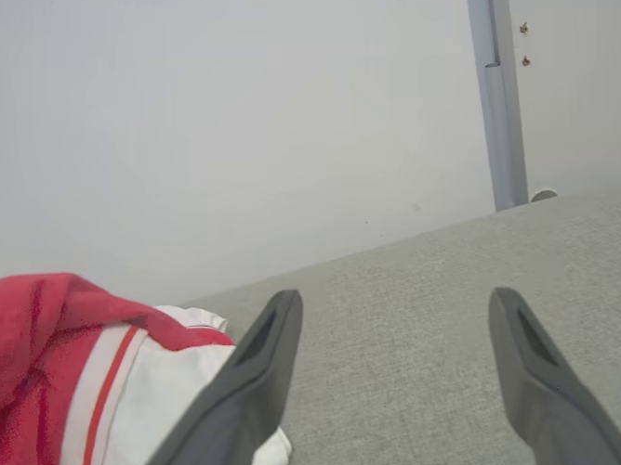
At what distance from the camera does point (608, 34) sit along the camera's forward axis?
21.25 inches

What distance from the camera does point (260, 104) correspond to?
512 millimetres

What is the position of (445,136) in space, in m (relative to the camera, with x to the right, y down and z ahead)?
(0.161, -0.115, 0.536)

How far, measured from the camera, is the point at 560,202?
0.40 m

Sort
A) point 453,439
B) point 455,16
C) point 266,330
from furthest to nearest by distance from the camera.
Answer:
1. point 455,16
2. point 453,439
3. point 266,330

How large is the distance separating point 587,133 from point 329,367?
0.54 metres

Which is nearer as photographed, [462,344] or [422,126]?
[462,344]

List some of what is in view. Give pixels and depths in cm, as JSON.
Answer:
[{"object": "grey post", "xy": [489, 47], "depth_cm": 54.7}, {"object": "garment", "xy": [5, 392], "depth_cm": 21.3}]

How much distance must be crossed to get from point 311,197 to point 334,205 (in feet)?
0.10

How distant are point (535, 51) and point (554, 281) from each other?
0.39m

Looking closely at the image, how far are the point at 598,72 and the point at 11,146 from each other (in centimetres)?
69.9

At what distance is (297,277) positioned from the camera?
0.40 meters

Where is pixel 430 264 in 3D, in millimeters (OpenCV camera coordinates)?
(94, 25, 355)

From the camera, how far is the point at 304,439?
9.61 inches

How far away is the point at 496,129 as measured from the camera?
0.57m

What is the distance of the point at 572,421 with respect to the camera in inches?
2.61

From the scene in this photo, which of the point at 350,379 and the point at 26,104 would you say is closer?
the point at 350,379

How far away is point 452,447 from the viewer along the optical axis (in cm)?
21.1
